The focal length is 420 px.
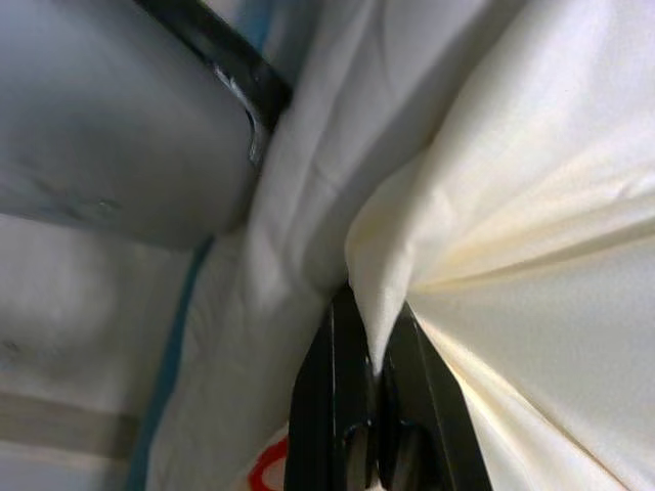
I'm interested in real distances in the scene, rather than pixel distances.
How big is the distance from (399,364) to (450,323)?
0.031m

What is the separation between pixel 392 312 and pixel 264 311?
36 millimetres

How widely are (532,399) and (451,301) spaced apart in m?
0.038

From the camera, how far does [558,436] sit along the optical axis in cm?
10.4

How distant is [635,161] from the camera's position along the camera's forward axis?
3.24 inches

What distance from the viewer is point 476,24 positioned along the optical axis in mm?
69

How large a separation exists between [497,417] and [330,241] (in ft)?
0.183

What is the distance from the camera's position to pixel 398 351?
7.5 centimetres

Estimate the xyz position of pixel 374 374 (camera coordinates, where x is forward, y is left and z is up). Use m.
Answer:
(0.072, -0.008, -0.023)

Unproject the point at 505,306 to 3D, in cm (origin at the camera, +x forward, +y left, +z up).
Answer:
(10.0, -4.2, -1.6)

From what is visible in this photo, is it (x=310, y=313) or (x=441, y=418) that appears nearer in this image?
(x=441, y=418)

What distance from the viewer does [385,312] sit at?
0.255 feet

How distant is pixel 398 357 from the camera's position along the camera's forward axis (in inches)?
2.93

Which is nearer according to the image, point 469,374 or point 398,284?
point 398,284

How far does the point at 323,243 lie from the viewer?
0.098m

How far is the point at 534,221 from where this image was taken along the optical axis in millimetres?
85

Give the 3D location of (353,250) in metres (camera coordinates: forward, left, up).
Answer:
(0.090, -0.006, -0.002)

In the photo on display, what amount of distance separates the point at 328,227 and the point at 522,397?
0.219ft

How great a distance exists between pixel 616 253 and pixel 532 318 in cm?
2.4

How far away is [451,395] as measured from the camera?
2.86 inches
